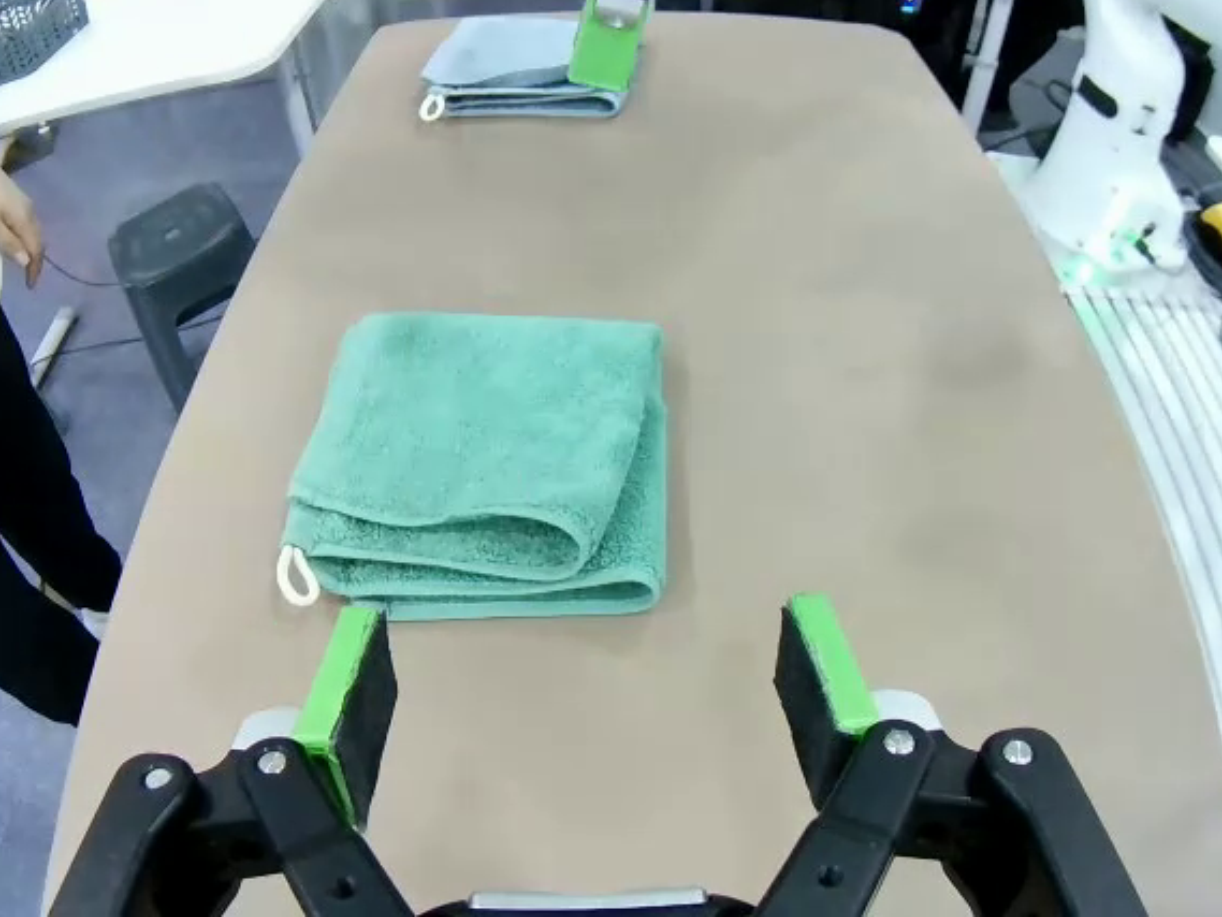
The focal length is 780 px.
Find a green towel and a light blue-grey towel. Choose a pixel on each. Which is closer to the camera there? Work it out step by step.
Green towel: at (484, 467), depth ~ 39.0 cm
Light blue-grey towel: at (503, 63), depth ~ 66.0 cm
Compare the depths: 39.0 < 66.0
Answer: green towel
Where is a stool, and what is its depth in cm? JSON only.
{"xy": [183, 252], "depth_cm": 129.5}
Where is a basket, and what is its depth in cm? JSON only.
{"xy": [7, 26], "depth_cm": 86.6}
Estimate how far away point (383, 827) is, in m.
0.296
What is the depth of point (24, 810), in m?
1.045
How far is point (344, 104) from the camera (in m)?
0.677
